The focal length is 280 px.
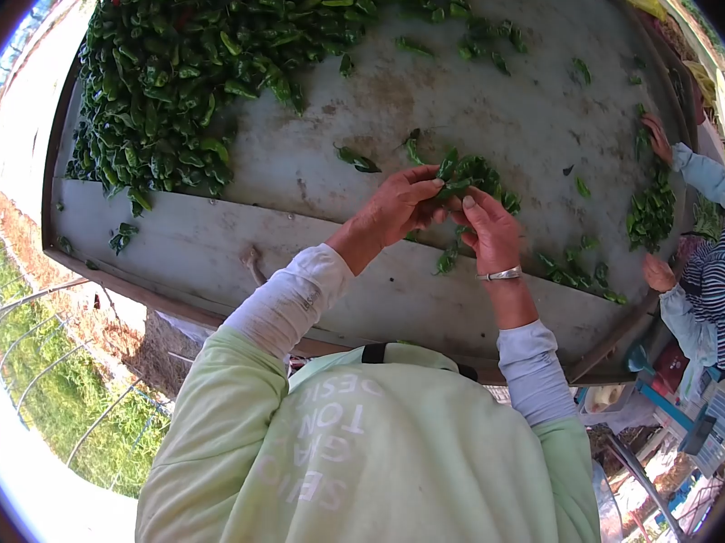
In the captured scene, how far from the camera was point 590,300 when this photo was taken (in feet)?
1.550

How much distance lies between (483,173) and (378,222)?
0.227 m

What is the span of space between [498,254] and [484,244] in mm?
22

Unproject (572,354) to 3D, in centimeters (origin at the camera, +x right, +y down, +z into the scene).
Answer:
(52.8, 20.9, 52.9)

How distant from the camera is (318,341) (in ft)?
1.571

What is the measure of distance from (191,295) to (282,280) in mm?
305

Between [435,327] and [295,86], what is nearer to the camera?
[295,86]

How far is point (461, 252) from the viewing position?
42.9 centimetres

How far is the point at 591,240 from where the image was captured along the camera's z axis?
429 mm

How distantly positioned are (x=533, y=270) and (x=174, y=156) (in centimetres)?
68.6

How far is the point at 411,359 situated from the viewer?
36.5 cm

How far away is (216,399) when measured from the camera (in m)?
0.196

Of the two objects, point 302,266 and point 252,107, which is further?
point 252,107

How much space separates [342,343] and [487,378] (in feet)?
0.996

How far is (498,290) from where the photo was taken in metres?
0.298

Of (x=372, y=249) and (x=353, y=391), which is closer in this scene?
(x=353, y=391)

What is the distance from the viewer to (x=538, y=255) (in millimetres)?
448

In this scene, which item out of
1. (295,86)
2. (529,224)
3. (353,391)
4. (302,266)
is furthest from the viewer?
(529,224)

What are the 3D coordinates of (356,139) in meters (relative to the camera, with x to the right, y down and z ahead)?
(-0.010, -0.207, 0.402)

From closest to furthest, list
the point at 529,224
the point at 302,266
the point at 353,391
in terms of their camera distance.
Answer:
the point at 353,391
the point at 302,266
the point at 529,224

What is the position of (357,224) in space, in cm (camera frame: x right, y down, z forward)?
(-0.6, -5.3, 30.9)

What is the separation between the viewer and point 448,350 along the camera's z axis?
49.8 cm

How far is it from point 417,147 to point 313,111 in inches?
6.97
